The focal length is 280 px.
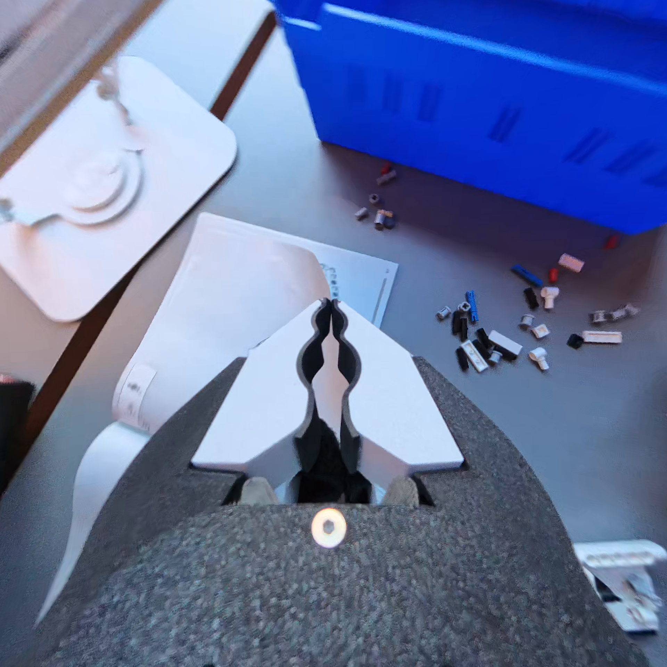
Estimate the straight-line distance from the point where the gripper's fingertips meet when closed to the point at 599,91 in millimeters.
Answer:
160

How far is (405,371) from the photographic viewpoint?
0.091 m

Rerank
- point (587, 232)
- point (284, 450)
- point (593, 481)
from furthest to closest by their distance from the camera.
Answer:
point (587, 232) > point (593, 481) > point (284, 450)

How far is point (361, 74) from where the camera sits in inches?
6.59

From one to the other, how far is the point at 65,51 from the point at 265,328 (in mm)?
166

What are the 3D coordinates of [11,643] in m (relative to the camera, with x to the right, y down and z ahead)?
(-0.242, 0.234, 0.211)

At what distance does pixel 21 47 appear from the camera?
4.37 inches

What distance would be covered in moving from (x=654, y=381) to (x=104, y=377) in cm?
42.5

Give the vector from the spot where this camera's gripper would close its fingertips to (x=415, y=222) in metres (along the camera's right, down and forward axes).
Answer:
(0.067, -0.077, 0.077)

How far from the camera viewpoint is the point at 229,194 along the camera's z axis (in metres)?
0.246

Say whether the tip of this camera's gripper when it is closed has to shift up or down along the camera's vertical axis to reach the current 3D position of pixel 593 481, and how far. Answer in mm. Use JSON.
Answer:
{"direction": "down", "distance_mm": 119}

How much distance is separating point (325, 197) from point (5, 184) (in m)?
0.293

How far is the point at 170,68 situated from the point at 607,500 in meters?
0.510

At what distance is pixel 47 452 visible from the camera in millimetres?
229

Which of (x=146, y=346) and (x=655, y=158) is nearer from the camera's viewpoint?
(x=655, y=158)

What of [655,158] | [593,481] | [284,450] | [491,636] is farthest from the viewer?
[593,481]

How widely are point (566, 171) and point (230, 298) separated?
252mm

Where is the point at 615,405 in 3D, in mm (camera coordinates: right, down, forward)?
(204, 52, 202)

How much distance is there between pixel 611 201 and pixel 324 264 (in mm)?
204

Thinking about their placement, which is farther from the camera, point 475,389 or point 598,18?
point 598,18

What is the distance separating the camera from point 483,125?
17.1cm

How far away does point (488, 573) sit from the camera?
0.045 m

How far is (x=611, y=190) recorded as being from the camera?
0.183 metres

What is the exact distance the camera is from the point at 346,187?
0.238 m

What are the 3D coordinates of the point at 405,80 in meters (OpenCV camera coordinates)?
(0.041, -0.146, 0.161)

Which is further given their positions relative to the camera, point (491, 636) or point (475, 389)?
point (475, 389)

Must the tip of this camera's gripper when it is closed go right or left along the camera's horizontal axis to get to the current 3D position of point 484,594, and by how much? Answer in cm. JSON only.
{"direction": "right", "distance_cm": 2.3}
